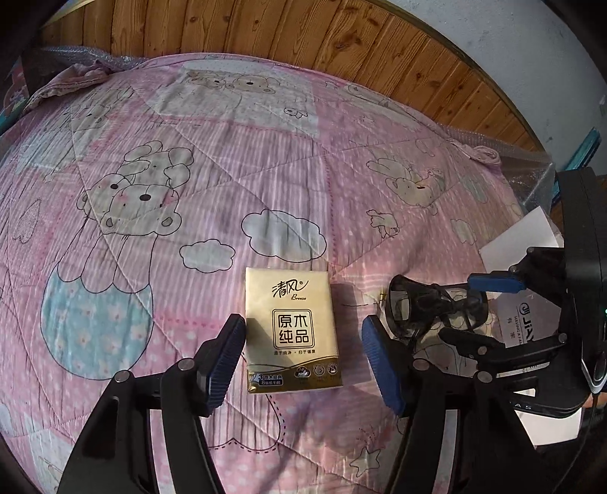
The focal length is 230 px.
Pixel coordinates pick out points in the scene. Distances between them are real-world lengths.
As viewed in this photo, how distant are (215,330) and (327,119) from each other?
11.71 inches

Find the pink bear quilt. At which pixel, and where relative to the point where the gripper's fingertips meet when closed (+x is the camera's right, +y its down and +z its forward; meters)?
[234,160], offset (-0.065, -0.127, 0.070)

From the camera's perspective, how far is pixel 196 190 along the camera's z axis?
174 mm

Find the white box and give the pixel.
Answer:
(530, 322)

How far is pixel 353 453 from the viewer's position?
117mm

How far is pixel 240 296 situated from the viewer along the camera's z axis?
0.148 metres

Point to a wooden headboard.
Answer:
(264,41)

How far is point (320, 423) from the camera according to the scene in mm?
123

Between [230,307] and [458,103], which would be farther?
[458,103]

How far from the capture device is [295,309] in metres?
0.131

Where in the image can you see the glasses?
[428, 308]

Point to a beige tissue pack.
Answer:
[291, 330]

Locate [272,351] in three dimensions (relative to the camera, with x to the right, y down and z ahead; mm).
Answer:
(-16, 50, 117)

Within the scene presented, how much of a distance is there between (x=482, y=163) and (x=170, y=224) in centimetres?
70.4

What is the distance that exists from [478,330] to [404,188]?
194mm

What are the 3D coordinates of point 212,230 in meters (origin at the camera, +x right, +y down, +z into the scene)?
(-0.067, -0.021, 0.163)

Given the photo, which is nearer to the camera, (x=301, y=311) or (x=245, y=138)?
(x=301, y=311)

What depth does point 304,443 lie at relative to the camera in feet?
0.374

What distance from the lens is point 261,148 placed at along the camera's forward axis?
0.219 meters

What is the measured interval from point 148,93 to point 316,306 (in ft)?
1.194

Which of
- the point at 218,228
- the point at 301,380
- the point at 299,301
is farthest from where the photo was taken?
the point at 218,228

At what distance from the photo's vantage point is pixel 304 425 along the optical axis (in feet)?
0.394
